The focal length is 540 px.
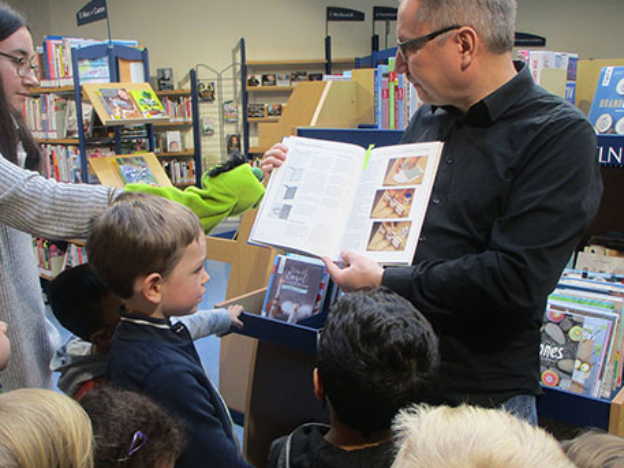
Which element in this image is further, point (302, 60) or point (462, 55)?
point (302, 60)

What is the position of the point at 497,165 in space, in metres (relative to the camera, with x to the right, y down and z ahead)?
(0.41, -0.15, 1.21)

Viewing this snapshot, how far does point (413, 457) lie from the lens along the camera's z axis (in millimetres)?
694

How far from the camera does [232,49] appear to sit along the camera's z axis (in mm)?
8462

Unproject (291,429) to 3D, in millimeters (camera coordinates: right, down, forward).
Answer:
(-82, 761, 2130)

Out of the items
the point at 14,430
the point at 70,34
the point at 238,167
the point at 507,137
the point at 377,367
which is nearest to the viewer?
the point at 14,430

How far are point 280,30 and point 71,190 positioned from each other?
25.9ft

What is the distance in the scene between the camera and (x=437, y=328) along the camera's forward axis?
4.33 ft

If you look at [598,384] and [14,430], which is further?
[598,384]

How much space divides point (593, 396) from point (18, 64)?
5.67ft

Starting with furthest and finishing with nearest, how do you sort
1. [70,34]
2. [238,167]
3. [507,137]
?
[70,34] → [238,167] → [507,137]

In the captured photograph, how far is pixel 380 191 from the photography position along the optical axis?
140 centimetres

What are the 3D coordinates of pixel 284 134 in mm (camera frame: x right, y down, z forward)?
(-140, -508, 2743)

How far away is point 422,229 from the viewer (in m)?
1.34

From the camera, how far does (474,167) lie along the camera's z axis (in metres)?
1.26

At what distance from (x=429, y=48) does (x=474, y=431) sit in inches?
34.5

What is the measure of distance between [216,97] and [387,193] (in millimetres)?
7742

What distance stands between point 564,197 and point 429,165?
317 mm

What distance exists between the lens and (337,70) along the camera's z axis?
8.90 metres

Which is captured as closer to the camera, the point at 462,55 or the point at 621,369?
the point at 462,55

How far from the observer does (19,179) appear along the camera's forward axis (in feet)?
3.91

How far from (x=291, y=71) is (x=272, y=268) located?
7.14 meters

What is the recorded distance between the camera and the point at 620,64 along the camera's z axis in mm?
2144
